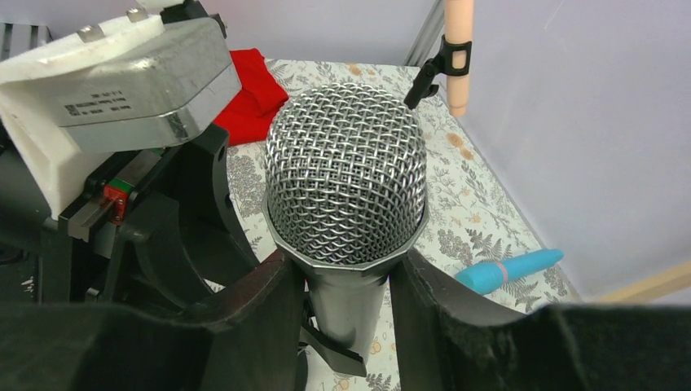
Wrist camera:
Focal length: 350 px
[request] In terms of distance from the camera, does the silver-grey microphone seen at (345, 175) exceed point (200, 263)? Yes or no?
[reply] no
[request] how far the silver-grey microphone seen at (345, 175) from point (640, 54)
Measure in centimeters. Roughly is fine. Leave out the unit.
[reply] 60
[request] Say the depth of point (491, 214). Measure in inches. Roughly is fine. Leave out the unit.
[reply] 25
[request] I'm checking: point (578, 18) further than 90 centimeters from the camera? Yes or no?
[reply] no
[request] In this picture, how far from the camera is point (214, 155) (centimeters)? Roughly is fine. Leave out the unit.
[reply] 16
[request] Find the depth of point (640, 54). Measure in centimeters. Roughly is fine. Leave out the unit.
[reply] 48
